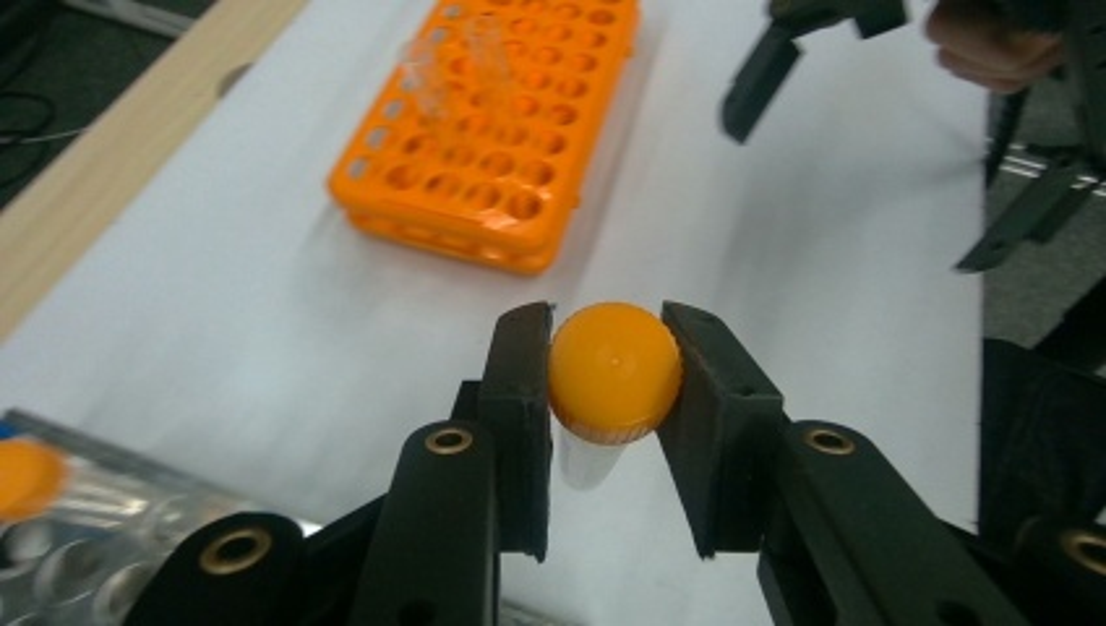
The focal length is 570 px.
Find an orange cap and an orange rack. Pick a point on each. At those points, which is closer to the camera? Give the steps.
Orange cap: pixel (616, 371), depth ~ 7.9 cm
Orange rack: pixel (463, 163), depth ~ 31.2 cm
Compare the depths: 7.9 < 31.2
Answer: orange cap
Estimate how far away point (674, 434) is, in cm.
9.1
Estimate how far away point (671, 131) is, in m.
0.374
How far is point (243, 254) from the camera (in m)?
0.333
